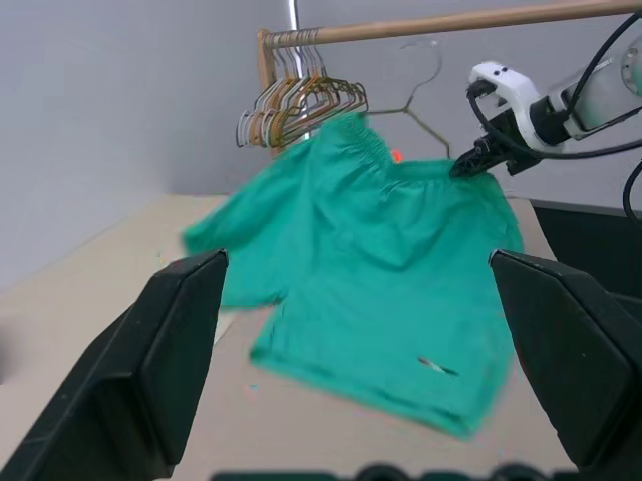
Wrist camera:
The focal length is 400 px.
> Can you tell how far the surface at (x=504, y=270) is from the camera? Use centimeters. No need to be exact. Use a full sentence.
The surface at (x=504, y=270) appears at a camera distance of 10 centimeters.
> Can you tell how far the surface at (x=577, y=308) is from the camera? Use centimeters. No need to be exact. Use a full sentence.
The surface at (x=577, y=308) appears at a camera distance of 7 centimeters.
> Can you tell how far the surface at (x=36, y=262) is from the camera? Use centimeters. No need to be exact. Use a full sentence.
The surface at (x=36, y=262) appears at a camera distance of 61 centimeters.
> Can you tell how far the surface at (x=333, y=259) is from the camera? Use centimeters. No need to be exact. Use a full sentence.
The surface at (x=333, y=259) appears at a camera distance of 48 centimeters.
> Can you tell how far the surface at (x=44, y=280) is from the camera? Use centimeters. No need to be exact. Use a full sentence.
The surface at (x=44, y=280) appears at a camera distance of 61 centimeters.
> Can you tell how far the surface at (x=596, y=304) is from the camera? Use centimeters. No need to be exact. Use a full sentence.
The surface at (x=596, y=304) appears at a camera distance of 7 centimeters.
